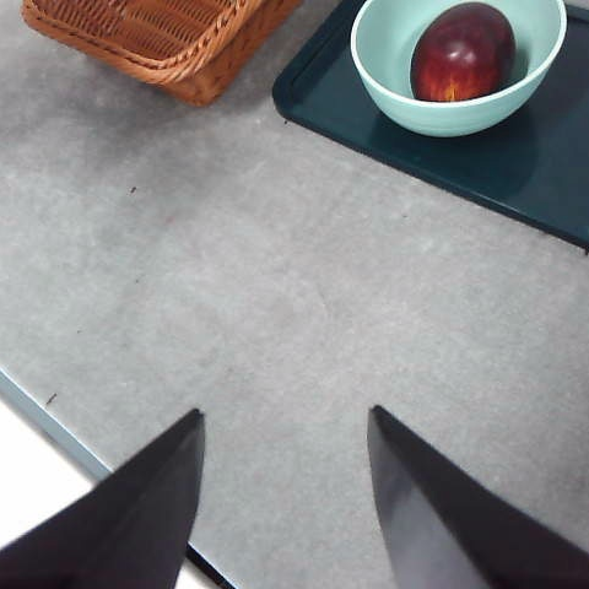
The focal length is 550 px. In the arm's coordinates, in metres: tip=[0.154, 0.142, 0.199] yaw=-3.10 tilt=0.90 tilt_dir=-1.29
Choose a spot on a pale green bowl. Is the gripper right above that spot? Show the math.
Pale green bowl: at (458, 113)
Going straight down, the gripper lands at: (385, 519)
Error right in the image ≈ 0.062 m
Error up in the image ≈ 0.200 m
Image right, in the arm's axes = (cos(yaw), sin(yaw)) = (cos(-3.10), sin(-3.10)) = (-0.999, -0.042)
Image up, in the arm's axes = (-sin(yaw), cos(yaw)) = (0.042, -0.999)
Move = error right · image right + error up · image up = 0.062 · (-0.999, -0.042) + 0.200 · (0.042, -0.999) = (-0.054, -0.202) m
Target = tip + move = (0.154, 0.142) + (-0.054, -0.202) = (0.100, -0.060) m
Length of the move = √((-0.054)² + (-0.202)²) = 0.209 m
Lined up (within 0.02 m)? 0.209 ≥ 0.02, so no
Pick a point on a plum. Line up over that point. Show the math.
Plum: at (463, 52)
Going straight down, the gripper lands at: (385, 519)
Error right in the image ≈ 0.071 m
Error up in the image ≈ 0.238 m
Image right, in the arm's axes = (cos(yaw), sin(yaw)) = (cos(-3.10), sin(-3.10)) = (-0.999, -0.042)
Image up, in the arm's axes = (-sin(yaw), cos(yaw)) = (0.042, -0.999)
Move = error right · image right + error up · image up = 0.071 · (-0.999, -0.042) + 0.238 · (0.042, -0.999) = (-0.061, -0.241) m
Target = tip + move = (0.154, 0.142) + (-0.061, -0.241) = (0.093, -0.099) m
Length of the move = √((-0.061)² + (-0.241)²) = 0.249 m
Lined up already (within 0.02 m)? 0.249 ≥ 0.02, so no
